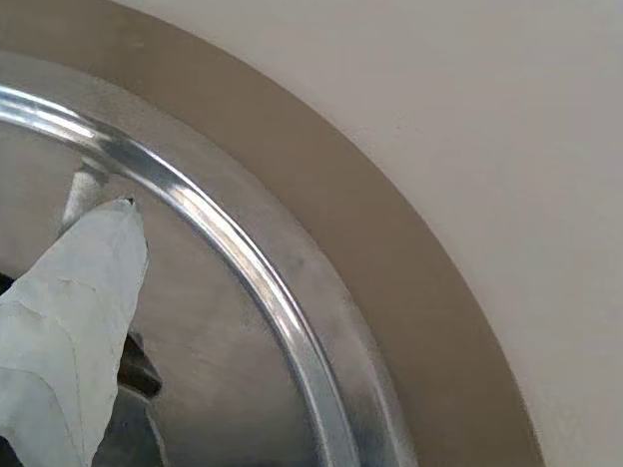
<question>What distance is the surface at (203, 353) from the camera at (centimeters)? Leave out the unit.</question>
<answer>15.2</answer>
<question>Tell me the distance between the twin lid at (226, 354) and the surface at (301, 297). (in centimeters) Leave out the unit.</question>
<answer>2.3</answer>
<question>Give me the direct distance from the surface at (104, 78) to the surface at (203, 353). (in centimeters) Leave out the unit.</question>
<answer>8.2</answer>
<question>how far the surface at (263, 377) from the surface at (338, 346)
(in centimeters) Leave out the unit.</question>
<answer>1.9</answer>
<question>Is the surface at (104, 78) nearer the camera than the twin lid at (226, 354) is?</question>
<answer>No</answer>
<question>Estimate depth: the surface at (263, 377). (in centimeters) Leave out the unit.</question>
<answer>15.1</answer>
<question>Find the distance between the surface at (97, 169) and the camera. (in centimeters) Leave out the unit.</question>
<answer>16.8</answer>
